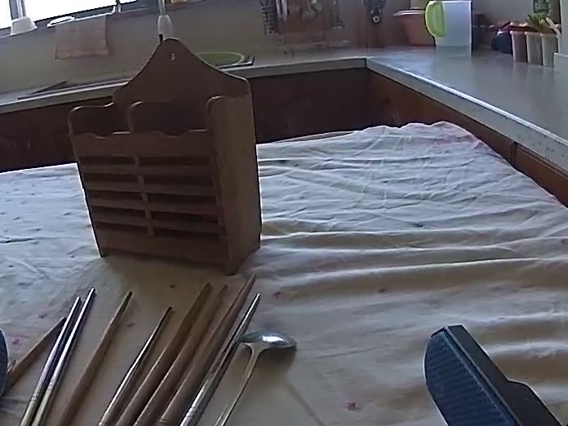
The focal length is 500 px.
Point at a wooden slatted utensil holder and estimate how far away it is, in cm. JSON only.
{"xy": [168, 156], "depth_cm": 37.8}
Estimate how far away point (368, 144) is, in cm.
66.4
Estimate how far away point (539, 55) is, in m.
0.94
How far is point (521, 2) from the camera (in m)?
1.28
